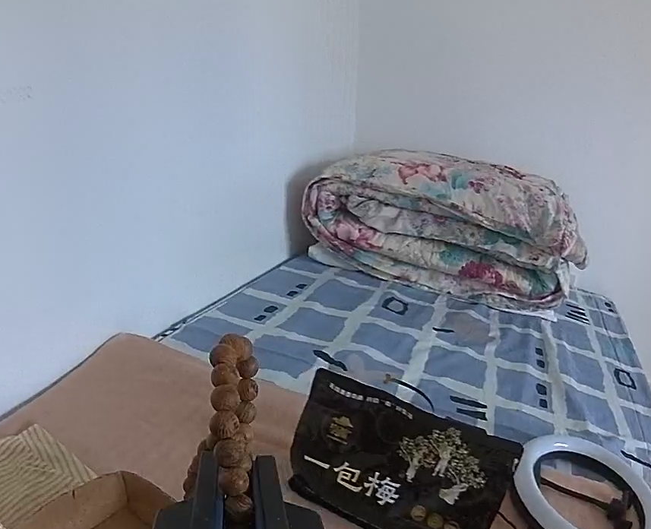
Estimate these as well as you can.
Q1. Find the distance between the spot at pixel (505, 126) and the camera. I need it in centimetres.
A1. Approximately 145.0 cm.

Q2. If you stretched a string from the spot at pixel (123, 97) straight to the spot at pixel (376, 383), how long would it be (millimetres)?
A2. Straight line: 606 mm.

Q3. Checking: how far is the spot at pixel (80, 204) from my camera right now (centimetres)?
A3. Maybe 61.2 cm.

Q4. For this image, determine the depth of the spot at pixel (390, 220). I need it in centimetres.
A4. I'd estimate 118.8 cm.

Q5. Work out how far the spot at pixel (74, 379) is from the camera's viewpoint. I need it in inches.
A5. I'd estimate 24.1 in.

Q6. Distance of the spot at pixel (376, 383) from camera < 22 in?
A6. no

